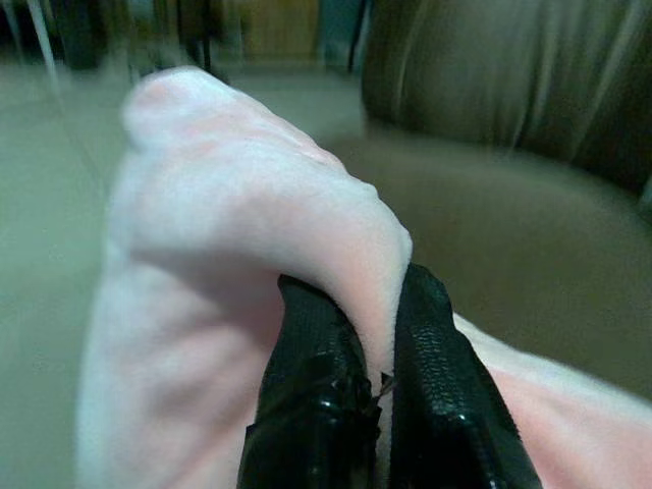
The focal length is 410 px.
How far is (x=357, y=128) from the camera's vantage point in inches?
21.68

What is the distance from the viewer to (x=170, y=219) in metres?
0.10

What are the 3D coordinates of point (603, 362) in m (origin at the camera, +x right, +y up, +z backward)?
(0.184, -0.080, -0.278)

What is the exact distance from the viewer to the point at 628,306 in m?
0.33

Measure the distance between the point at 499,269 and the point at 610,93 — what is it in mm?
359

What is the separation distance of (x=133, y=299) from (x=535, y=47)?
569 millimetres

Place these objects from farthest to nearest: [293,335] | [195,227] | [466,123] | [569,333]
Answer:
[466,123] → [569,333] → [195,227] → [293,335]

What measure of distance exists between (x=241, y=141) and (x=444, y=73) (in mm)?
457

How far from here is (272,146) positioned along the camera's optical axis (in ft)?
0.38

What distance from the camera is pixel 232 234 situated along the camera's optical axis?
0.09m

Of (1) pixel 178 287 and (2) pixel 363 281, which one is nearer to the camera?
(2) pixel 363 281

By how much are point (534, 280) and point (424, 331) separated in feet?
1.00

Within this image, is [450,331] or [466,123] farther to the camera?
[466,123]

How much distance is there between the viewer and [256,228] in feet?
0.28

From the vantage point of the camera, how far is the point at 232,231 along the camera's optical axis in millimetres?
91

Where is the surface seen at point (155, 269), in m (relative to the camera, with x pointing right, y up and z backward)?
(-0.048, -0.008, -0.116)

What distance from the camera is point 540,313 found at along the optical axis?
304 mm

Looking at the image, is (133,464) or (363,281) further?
(133,464)

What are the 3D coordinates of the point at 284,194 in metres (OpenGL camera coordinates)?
(-0.009, 0.010, -0.084)

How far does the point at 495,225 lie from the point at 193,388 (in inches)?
13.33

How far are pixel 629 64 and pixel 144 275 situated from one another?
62.0cm

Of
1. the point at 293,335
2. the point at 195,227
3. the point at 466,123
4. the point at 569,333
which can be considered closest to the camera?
the point at 293,335

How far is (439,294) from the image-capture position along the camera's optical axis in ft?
0.24
